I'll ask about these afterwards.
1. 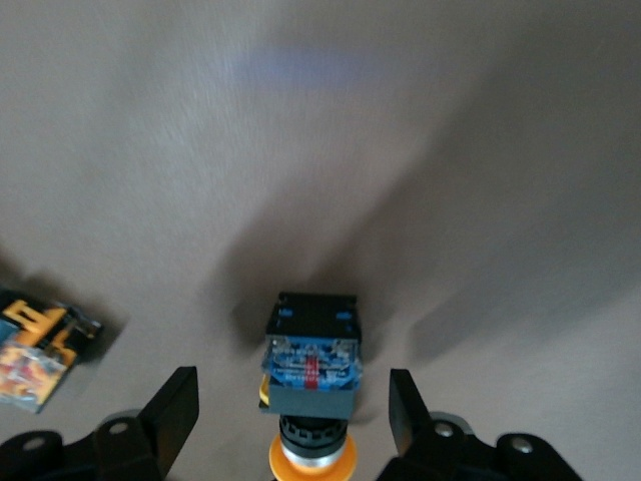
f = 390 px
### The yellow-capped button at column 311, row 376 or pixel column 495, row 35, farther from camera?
the yellow-capped button at column 311, row 376

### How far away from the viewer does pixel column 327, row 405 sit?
around 0.14 meters

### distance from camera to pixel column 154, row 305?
around 0.17 meters

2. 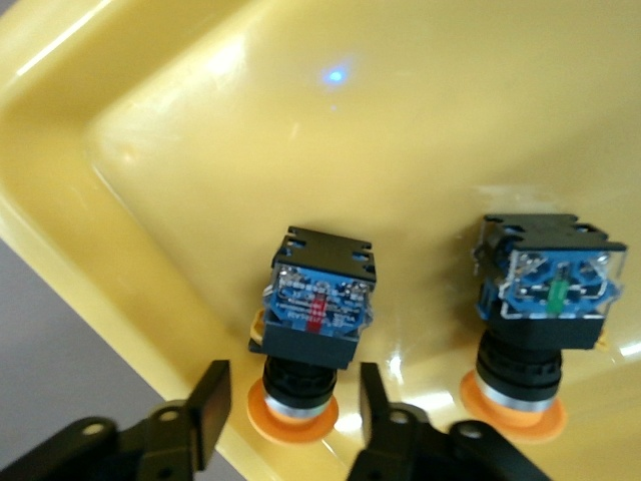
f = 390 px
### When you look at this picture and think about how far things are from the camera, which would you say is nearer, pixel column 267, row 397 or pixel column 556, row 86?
pixel column 556, row 86

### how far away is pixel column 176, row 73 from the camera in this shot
around 0.13 meters

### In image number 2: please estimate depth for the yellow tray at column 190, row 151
around 0.14 meters

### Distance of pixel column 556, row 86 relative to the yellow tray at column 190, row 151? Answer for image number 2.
around 0.12 meters

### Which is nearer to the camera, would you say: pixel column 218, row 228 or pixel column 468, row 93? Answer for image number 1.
pixel column 468, row 93

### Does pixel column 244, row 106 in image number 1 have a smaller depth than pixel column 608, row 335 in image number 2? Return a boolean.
true

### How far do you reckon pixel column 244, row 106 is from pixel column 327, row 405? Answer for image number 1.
around 0.11 meters

